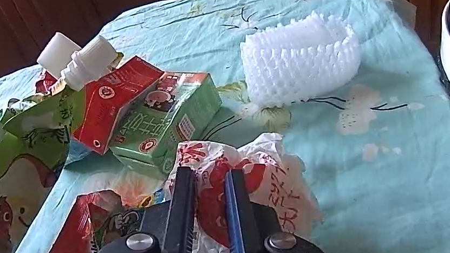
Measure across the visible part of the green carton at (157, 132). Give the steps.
True span ≈ 9.2 cm
Endpoints: (129, 167), (206, 73)
Span in the image = √((206 − 129)² + (167 − 73)²) = 122 px
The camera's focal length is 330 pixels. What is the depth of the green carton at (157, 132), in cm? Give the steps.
Depth = focal length × true span / span in the image = 330 × 9.2 / 122 = 24.9 cm
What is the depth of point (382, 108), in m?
0.21
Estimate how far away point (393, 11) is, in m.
0.29
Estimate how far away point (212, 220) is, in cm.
11.0
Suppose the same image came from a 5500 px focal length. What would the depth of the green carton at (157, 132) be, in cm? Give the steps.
Depth = focal length × true span / span in the image = 5500 × 9.2 / 122 = 414.8 cm
